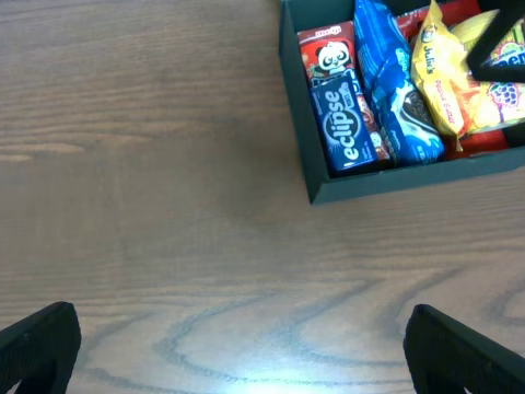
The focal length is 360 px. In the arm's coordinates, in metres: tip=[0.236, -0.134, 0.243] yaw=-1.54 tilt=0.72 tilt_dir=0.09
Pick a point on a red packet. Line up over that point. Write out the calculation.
Red packet: at (327, 48)
Where the gripper would land: (252, 301)
Error right in the image ≈ 0.072 m
Error up in the image ≈ 0.228 m
Image right, in the arm's axes = (cos(yaw), sin(yaw)) = (cos(-1.54), sin(-1.54)) = (0.031, -1.000)
Image up, in the arm's axes = (-sin(yaw), cos(yaw)) = (1.000, 0.031)
Move = error right × image right + error up × image up = 0.072 × (0.031, -1.000) + 0.228 × (1.000, 0.031) = (0.230, -0.065) m
Target = tip + move = (0.236, -0.134) + (0.230, -0.065) = (0.466, -0.199) m
Distance to move = √(0.230² + (-0.065)²) = 0.239 m
Lined up before the move (within 0.02 m)? 0.239 ≥ 0.02, so no
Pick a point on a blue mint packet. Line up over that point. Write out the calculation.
Blue mint packet: at (351, 152)
Where the gripper would land: (252, 301)
Error right in the image ≈ 0.085 m
Error up in the image ≈ 0.120 m
Image right, in the arm's axes = (cos(yaw), sin(yaw)) = (cos(-1.54), sin(-1.54)) = (0.031, -1.000)
Image up, in the arm's axes = (-sin(yaw), cos(yaw)) = (1.000, 0.031)
Move = error right × image right + error up × image up = 0.085 × (0.031, -1.000) + 0.120 × (1.000, 0.031) = (0.123, -0.081) m
Target = tip + move = (0.236, -0.134) + (0.123, -0.081) = (0.359, -0.215) m
Distance to move = √(0.123² + (-0.081)²) = 0.147 m
Lined up before the move (within 0.02 m)? 0.147 ≥ 0.02, so no
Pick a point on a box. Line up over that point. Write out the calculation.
Box: at (325, 190)
Where the gripper would land: (252, 301)
Error right in the image ≈ 0.064 m
Error up in the image ≈ 0.092 m
Image right, in the arm's axes = (cos(yaw), sin(yaw)) = (cos(-1.54), sin(-1.54)) = (0.031, -1.000)
Image up, in the arm's axes = (-sin(yaw), cos(yaw)) = (1.000, 0.031)
Move = error right × image right + error up × image up = 0.064 × (0.031, -1.000) + 0.092 × (1.000, 0.031) = (0.094, -0.061) m
Target = tip + move = (0.236, -0.134) + (0.094, -0.061) = (0.330, -0.195) m
Distance to move = √(0.094² + (-0.061)²) = 0.112 m
Lined up before the move (within 0.02 m)? 0.112 ≥ 0.02, so no
